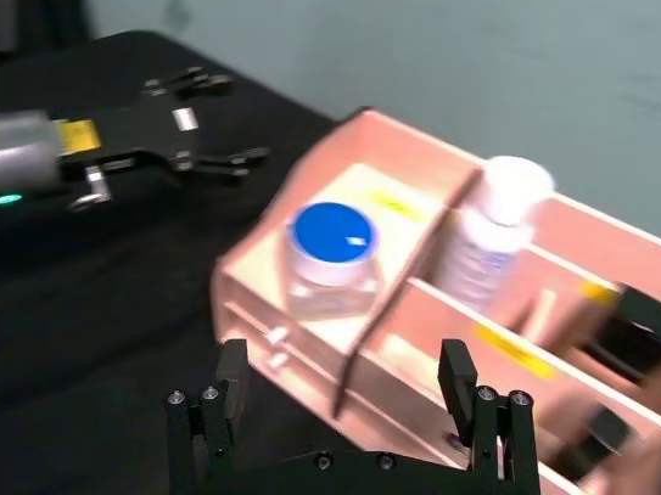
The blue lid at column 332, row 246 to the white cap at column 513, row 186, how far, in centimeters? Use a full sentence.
As the crow flies, the blue lid at column 332, row 246 to the white cap at column 513, row 186 is 10.5 cm.
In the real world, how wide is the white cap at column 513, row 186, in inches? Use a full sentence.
The physical width of the white cap at column 513, row 186 comes out to 1.4 in.
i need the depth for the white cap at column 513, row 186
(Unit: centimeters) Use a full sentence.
In camera coordinates, the white cap at column 513, row 186 has a depth of 25.9 cm.
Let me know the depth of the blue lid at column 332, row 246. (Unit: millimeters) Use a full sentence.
The blue lid at column 332, row 246 lies at roughly 280 mm from the camera.
